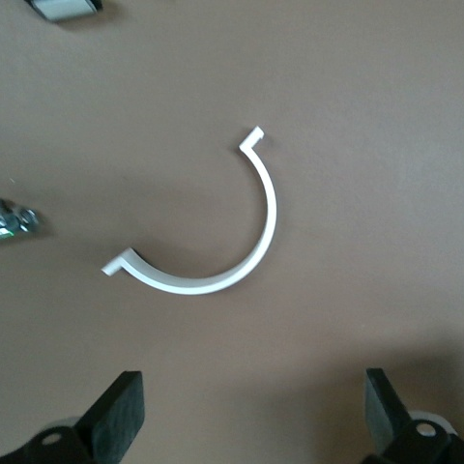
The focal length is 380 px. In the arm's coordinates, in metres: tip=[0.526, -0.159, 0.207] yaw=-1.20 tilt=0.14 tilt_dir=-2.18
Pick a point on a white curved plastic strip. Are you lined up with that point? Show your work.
White curved plastic strip: pixel (245, 267)
Going straight down, the gripper lands at: (251, 259)
Error right in the picture ~ -0.007 m
Error up in the picture ~ -0.006 m
Picture right, in the arm's axes = (cos(yaw), sin(yaw)) = (cos(-1.20), sin(-1.20)) = (0.362, -0.932)
Picture up, in the arm's axes = (-sin(yaw), cos(yaw)) = (0.932, 0.362)
Move = error right * picture right + error up * picture up = -0.007 * (0.362, -0.932) + (-0.006) * (0.932, 0.362) = (-0.008, 0.004) m
New position = tip + move = (0.526, -0.159) + (-0.008, 0.004) = (0.518, -0.155) m
Length of the move = sqrt((-0.008)**2 + 0.004**2) = 0.009 m
Lined up (within 0.02 m)? 0.009 < 0.02, so yes
